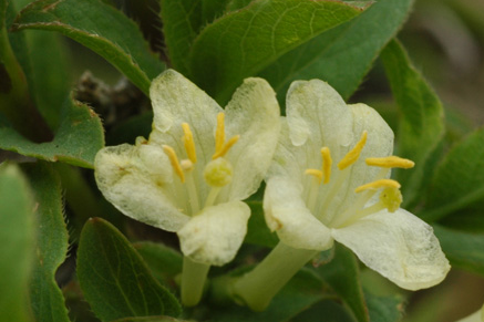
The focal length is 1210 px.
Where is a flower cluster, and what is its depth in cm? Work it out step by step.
Location: (295, 170)
Opposite edges: (102, 151), (431, 230)
Size in pixels = sqrt((431 - 102)^2 + (230 - 151)^2) = 338 px
Physical size: about 2.3 cm
Depth = focal length * physical size / size in pixels = 1210 * 2.3 / 338 = 8.2 cm
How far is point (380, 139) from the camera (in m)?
0.09
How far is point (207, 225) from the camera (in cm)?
7.5
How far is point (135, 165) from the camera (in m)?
0.08
